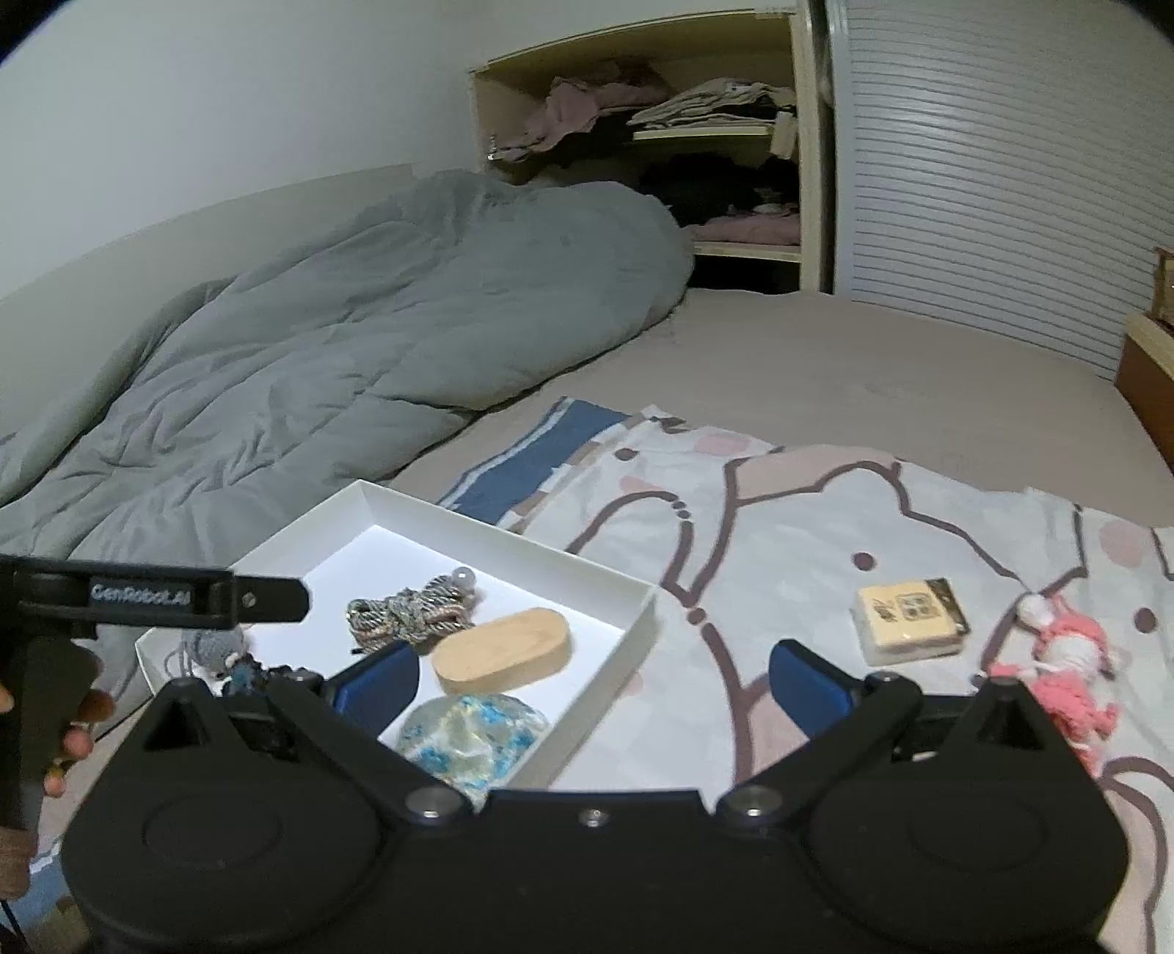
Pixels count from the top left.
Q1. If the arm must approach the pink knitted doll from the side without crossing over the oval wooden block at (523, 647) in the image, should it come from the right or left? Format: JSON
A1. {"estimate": "right"}

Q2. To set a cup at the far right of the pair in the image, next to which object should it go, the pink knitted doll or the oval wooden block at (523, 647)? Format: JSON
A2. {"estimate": "the pink knitted doll"}

